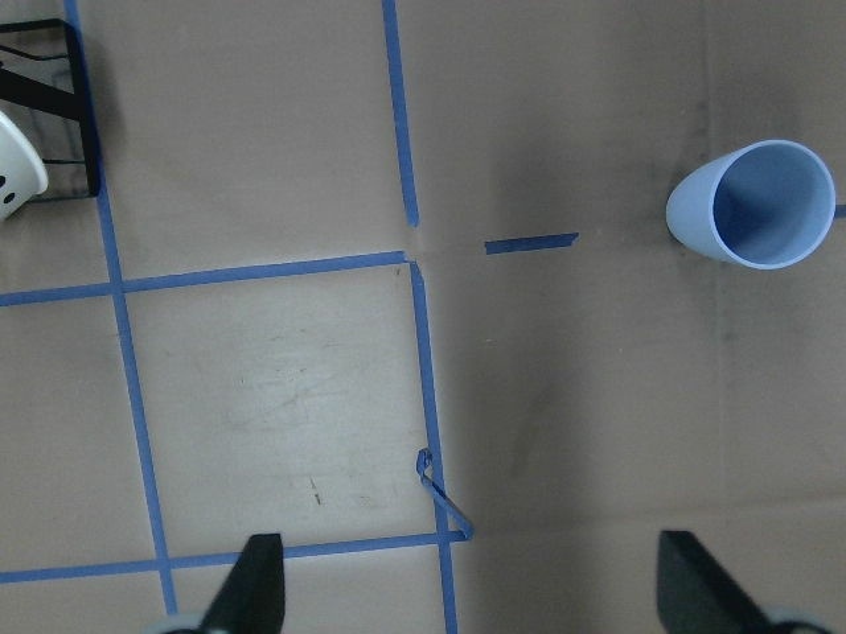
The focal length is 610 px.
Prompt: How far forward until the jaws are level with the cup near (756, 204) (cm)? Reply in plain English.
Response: About 29.6 centimeters, forward only.

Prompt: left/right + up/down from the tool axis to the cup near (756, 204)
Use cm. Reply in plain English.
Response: Go 22.8 centimeters to the right and 11.1 centimeters up.

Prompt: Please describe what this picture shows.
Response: The picture shows a light blue cup on the right, a black frame holding a white object at the upper left, strips of blue tape forming a grid, and dark gripper fingers at the bottom edge.

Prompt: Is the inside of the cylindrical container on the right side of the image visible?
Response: Yes, its open end is facing the camera, so the inside is visible.

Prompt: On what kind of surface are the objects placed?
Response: They are on a flat, greyish-beige surface marked with strips of blue tape.

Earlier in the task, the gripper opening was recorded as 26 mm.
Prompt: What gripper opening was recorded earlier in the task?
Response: 26 mm

